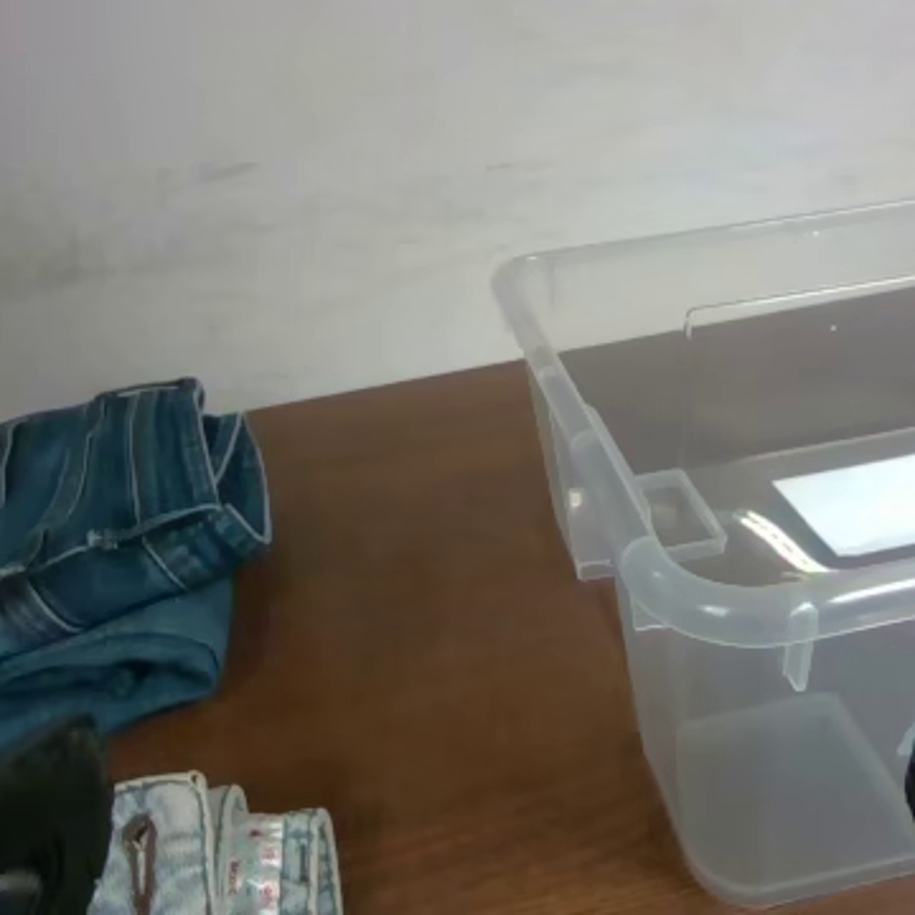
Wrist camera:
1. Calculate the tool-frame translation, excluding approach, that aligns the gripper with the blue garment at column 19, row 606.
202 mm to the left / 129 mm down
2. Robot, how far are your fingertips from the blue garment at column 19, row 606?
314 mm
